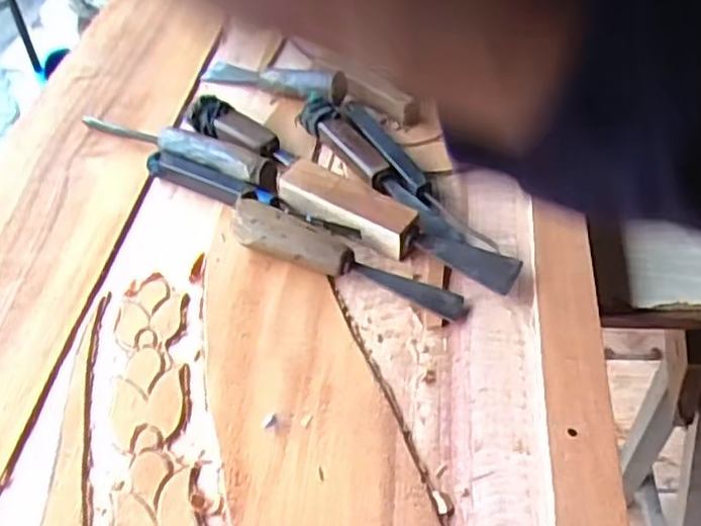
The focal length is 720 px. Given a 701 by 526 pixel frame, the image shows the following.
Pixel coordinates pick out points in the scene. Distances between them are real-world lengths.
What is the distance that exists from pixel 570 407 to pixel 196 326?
284mm

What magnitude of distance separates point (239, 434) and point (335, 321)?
11.4 centimetres

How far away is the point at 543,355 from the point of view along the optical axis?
515 millimetres

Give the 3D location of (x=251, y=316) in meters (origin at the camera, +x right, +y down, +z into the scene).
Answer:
(-0.078, 0.041, 0.560)

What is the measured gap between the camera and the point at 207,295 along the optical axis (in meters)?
0.580

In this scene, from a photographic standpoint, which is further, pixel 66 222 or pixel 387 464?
pixel 66 222

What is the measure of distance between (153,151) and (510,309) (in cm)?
36.9

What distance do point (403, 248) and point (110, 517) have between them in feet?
0.950

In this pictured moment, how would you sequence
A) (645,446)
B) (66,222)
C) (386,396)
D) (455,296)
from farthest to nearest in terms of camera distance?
1. (645,446)
2. (66,222)
3. (455,296)
4. (386,396)

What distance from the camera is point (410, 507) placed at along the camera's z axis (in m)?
0.446

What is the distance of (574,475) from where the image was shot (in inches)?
17.64

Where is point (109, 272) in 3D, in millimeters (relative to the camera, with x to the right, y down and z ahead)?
(-203, 8, 605)

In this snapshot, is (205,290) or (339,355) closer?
(339,355)

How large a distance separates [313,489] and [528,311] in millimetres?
210

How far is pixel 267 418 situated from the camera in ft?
1.625

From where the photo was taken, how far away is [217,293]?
0.579 meters

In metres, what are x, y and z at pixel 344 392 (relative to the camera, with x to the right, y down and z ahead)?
(-0.004, 0.091, 0.501)

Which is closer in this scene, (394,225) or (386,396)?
(386,396)

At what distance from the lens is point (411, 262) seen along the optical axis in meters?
0.584

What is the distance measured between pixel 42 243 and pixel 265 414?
0.900ft

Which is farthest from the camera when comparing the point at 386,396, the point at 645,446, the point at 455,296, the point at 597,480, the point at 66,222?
the point at 645,446

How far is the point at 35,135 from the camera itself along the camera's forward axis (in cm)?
73.2

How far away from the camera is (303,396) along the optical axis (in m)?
0.503
